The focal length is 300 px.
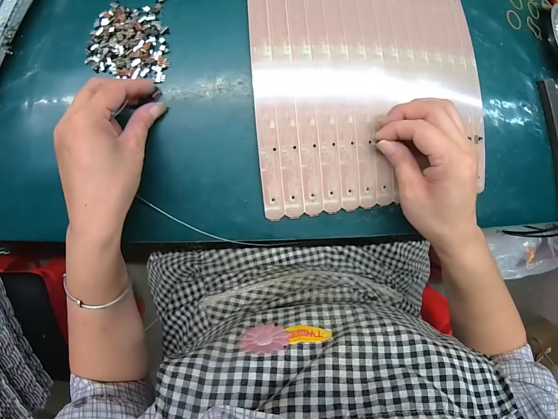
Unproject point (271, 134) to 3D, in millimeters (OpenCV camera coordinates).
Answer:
(-7, -62, 247)

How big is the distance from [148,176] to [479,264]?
0.303m

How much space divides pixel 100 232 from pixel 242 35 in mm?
199

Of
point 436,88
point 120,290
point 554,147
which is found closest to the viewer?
point 120,290

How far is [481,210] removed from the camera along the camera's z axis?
0.937ft

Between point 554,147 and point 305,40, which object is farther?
point 554,147

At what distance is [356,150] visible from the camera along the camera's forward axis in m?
0.258

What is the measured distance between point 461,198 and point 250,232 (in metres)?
0.176

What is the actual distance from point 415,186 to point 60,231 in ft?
0.938

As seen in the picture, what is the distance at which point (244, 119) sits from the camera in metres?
0.249

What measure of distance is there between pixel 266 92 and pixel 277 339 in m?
0.199

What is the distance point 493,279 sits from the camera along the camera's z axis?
22.6 centimetres

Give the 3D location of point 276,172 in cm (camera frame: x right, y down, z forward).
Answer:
(-0.3, -3.1, 25.4)

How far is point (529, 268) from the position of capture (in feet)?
1.584

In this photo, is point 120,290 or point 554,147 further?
point 554,147

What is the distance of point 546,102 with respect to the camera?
0.266 m

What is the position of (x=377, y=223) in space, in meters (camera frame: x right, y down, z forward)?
(0.094, 0.014, 0.279)

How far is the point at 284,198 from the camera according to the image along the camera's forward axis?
25.9 centimetres

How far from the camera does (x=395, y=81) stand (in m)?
0.248

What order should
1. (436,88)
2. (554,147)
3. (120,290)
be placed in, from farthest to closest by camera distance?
(554,147) > (436,88) > (120,290)

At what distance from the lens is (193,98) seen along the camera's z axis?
0.796 feet

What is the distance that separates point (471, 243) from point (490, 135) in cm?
15.1
